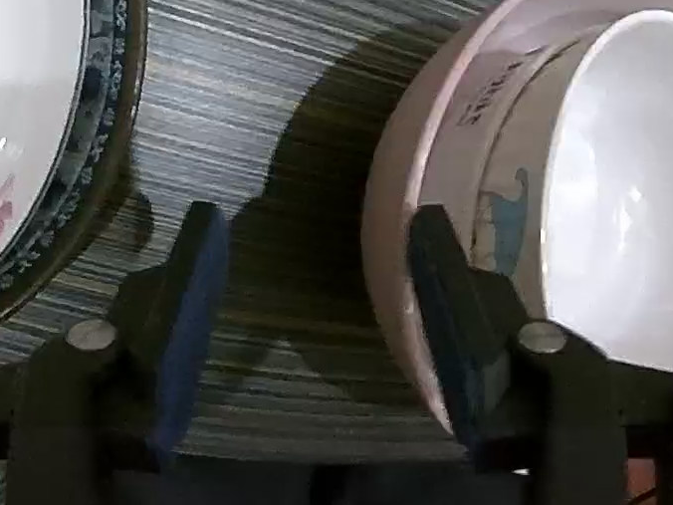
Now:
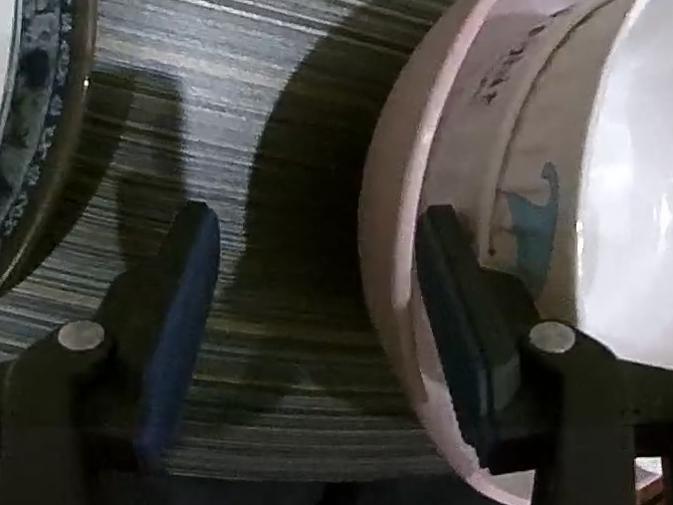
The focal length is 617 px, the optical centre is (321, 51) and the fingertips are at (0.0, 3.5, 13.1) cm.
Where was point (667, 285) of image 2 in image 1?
[627, 285]
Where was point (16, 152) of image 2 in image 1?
[71, 156]
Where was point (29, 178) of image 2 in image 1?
[82, 178]
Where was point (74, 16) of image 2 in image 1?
[126, 41]
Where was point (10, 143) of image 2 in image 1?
[68, 149]
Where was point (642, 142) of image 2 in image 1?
[603, 161]
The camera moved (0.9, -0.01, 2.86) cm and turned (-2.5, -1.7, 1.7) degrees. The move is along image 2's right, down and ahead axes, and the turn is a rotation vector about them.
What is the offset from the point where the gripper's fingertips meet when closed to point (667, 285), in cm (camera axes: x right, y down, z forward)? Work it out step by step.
Same point in image 1: (627, 285)
Lens distortion: too large to triangulate
Depth ≈ 14.6 cm
Right of the camera ≈ 9.9 cm
Down from the camera ≈ 6.7 cm
Offset = (right, down, depth) - fingertips = (9.9, 6.7, 14.6) - (0.0, 3.5, 13.1) = (9.9, 3.2, 1.5) cm
Between the fingers? no
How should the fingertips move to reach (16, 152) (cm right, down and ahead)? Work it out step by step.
Same point in image 1: (71, 156)
Lens distortion: too large to triangulate
Depth ≈ 13.0 cm
Right of the camera ≈ -7.1 cm
Down from the camera ≈ 2.4 cm
Offset = (right, down, depth) - fingertips = (-7.1, 2.4, 13.0) - (0.0, 3.5, 13.1) = (-7.1, -1.1, -0.1) cm
Between the fingers? no
